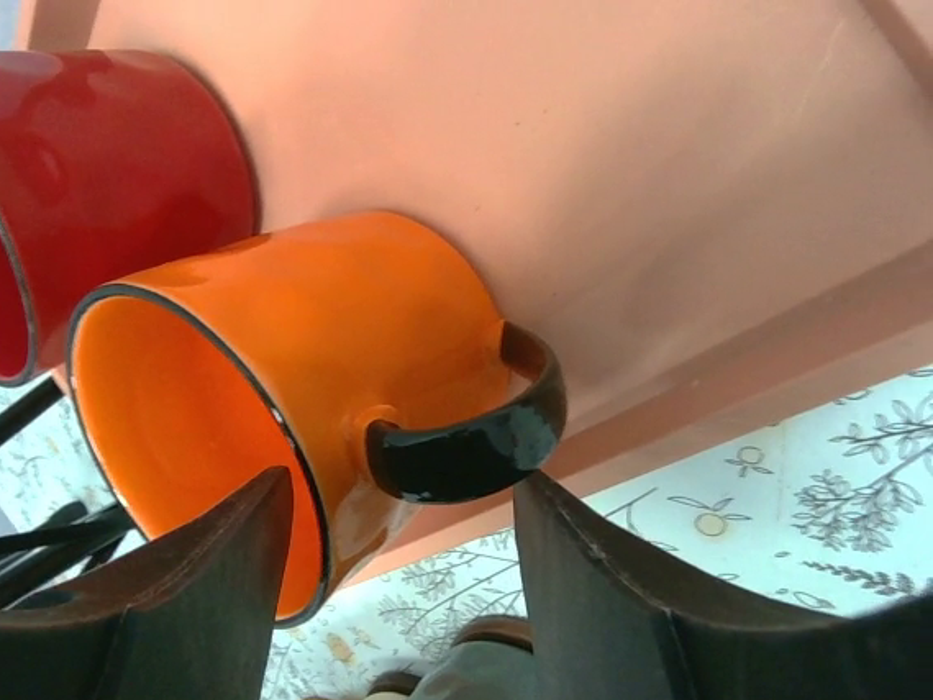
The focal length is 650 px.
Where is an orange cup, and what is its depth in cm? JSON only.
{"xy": [340, 351], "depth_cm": 12.9}
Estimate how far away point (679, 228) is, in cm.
14.5
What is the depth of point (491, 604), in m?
0.27
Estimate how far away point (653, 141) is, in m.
0.14
